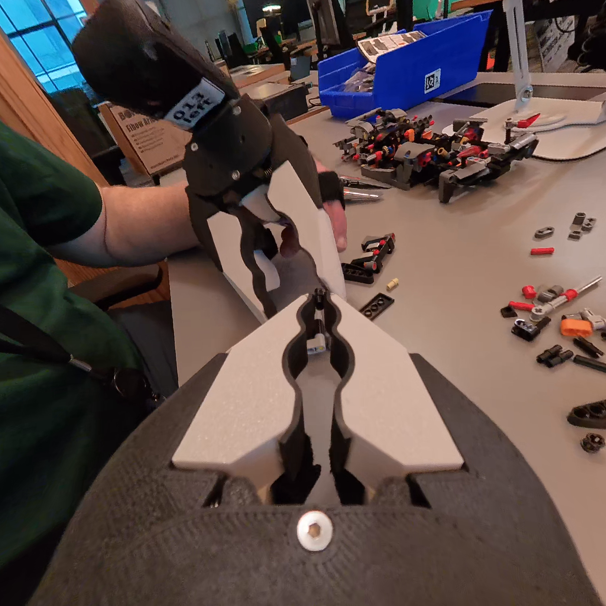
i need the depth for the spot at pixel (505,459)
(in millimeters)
Approximately 60 millimeters.
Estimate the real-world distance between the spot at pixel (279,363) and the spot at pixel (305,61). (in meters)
Approximately 1.686 meters.
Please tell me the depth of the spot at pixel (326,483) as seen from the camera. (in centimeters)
Approximately 16.0 centimeters.
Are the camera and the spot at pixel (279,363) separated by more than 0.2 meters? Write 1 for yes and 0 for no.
0
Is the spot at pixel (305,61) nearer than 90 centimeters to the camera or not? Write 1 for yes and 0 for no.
0
